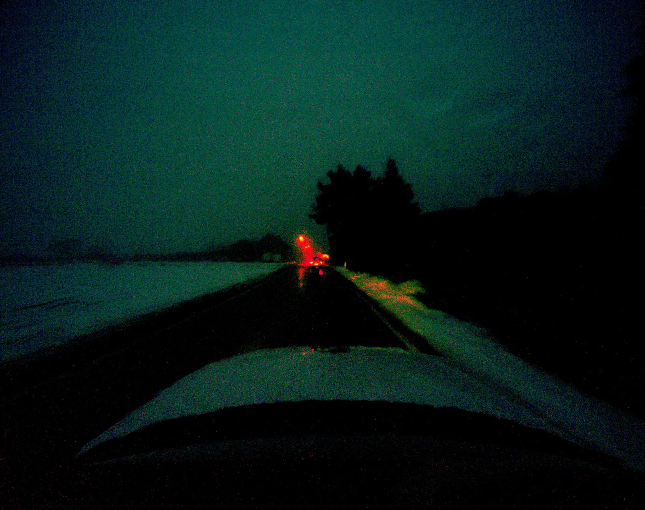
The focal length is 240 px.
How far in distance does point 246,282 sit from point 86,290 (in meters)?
6.63

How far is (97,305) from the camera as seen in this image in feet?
26.1

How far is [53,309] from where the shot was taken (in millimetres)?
7248

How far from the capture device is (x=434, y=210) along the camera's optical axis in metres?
9.40

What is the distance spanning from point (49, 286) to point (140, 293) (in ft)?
22.3

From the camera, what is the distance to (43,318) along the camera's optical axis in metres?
6.60

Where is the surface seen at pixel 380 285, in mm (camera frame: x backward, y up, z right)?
(-11468, -1491, 2541)

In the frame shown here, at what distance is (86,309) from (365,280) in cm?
1174

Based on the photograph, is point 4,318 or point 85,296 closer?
point 4,318

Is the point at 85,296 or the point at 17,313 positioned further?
the point at 85,296

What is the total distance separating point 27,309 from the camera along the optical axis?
7.12m

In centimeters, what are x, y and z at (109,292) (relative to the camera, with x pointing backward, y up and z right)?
(-973, -156, -879)

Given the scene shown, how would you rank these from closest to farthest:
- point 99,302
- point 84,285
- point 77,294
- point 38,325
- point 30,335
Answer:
point 30,335
point 38,325
point 99,302
point 77,294
point 84,285

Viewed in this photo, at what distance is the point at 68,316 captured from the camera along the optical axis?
6.88m

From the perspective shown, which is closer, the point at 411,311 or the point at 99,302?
the point at 411,311

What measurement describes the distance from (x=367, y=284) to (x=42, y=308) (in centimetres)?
1159

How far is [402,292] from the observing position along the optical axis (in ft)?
29.8

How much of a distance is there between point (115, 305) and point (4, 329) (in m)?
2.52

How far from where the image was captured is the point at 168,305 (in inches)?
283

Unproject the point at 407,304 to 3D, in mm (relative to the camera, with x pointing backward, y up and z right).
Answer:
(-7789, -1624, 2593)

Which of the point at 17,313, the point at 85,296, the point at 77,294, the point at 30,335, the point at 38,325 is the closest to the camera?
the point at 30,335

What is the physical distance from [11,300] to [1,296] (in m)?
1.67

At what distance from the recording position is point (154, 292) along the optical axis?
1044 cm
